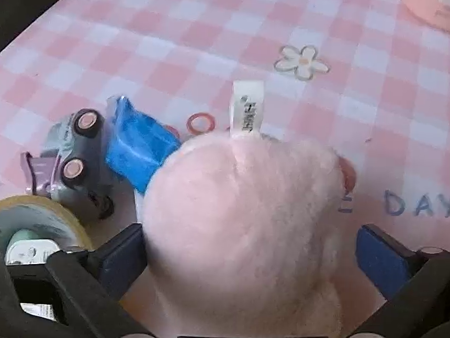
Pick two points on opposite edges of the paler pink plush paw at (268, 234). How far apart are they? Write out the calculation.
True span ~ 6.6 cm
Edges: (141, 222), (340, 241)
Span in pixels = sqrt((340 - 141)**2 + (241 - 222)**2) = 200 px
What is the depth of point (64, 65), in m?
0.283
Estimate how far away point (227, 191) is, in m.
0.114
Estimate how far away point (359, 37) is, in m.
0.307
